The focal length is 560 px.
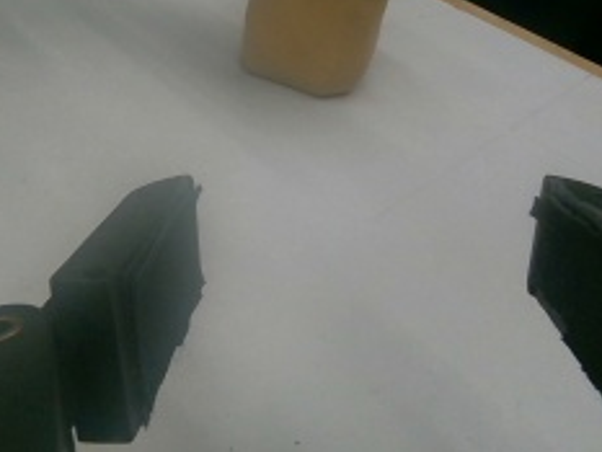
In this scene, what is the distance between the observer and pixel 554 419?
0.17m

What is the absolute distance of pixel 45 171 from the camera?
7.81 inches

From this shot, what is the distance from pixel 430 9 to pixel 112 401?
1.424 feet

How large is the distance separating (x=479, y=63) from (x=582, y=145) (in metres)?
0.10

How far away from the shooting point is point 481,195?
0.25 metres

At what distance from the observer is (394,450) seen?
148 millimetres

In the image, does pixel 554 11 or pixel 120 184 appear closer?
pixel 120 184

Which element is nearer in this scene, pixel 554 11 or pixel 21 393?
pixel 21 393

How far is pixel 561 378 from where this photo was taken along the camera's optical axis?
7.01 inches

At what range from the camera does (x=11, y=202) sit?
0.18 m

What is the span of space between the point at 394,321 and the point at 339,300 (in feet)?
0.06

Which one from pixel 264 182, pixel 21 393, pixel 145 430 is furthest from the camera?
pixel 264 182

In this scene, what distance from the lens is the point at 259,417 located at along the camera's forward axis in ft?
0.48

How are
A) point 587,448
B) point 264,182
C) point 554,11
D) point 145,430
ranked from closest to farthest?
point 145,430 → point 587,448 → point 264,182 → point 554,11

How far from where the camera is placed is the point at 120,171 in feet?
0.68

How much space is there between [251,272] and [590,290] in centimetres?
11.7

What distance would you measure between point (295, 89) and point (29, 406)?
0.800 feet

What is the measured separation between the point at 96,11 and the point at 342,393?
24.8 centimetres

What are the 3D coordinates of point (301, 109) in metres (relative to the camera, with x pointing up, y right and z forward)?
(0.056, 0.000, 0.270)

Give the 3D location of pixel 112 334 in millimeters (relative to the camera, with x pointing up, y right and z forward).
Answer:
(-13, -22, 68)

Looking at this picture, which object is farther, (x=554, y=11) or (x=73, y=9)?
(x=554, y=11)

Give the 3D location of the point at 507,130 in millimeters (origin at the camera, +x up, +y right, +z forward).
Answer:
(53, 115, 304)

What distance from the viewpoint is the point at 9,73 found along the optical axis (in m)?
0.24
